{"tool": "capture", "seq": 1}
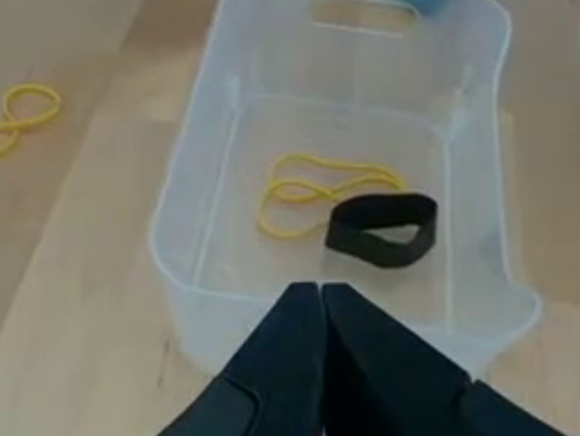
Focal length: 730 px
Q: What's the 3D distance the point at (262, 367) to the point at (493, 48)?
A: 0.321 metres
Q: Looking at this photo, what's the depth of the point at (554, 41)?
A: 0.483 metres
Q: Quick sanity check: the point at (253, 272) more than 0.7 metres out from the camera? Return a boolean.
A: false
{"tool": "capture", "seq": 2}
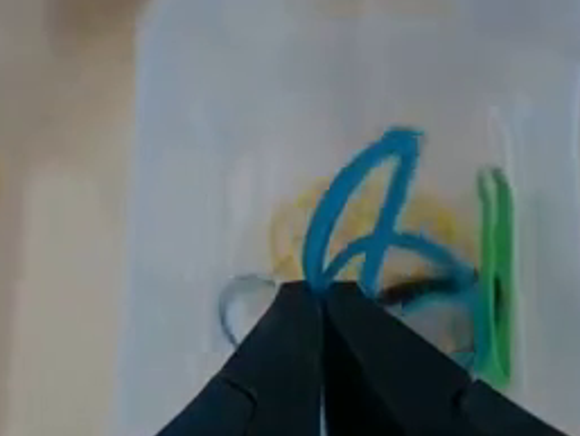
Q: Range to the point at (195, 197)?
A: 0.298 metres
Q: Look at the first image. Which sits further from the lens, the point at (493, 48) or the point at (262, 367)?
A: the point at (493, 48)
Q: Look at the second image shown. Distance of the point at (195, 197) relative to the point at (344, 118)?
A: 0.069 metres
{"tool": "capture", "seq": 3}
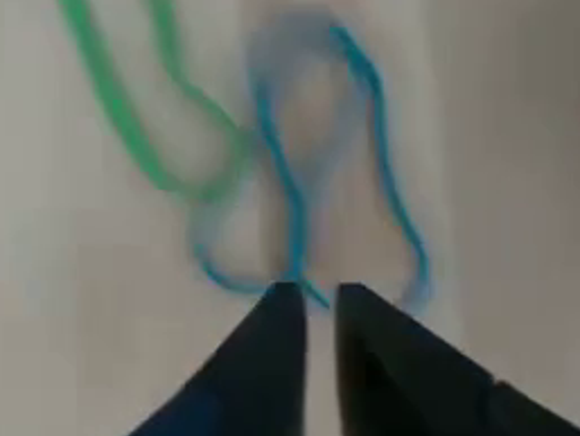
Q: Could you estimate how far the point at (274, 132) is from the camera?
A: 0.183 metres
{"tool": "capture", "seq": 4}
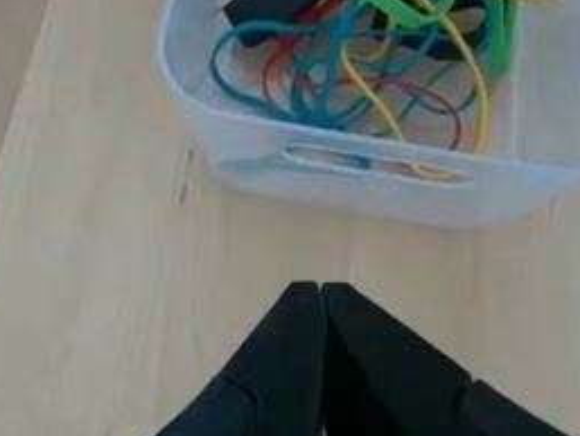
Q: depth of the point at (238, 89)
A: 0.291 metres
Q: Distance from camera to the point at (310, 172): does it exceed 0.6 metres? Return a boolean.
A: false
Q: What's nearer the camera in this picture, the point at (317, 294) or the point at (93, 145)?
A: the point at (317, 294)
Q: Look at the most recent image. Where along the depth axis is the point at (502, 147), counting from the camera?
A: 0.294 metres
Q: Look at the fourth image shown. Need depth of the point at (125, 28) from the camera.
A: 0.299 metres
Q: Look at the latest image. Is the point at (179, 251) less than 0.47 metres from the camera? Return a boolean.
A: true
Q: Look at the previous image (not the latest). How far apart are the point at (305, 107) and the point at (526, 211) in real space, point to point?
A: 0.062 metres
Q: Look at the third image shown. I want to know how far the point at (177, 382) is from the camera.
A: 0.182 metres
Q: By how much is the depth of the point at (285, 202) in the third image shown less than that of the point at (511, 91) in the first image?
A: 0.265 metres
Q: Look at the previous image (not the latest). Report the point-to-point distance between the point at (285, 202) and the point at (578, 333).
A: 0.081 metres
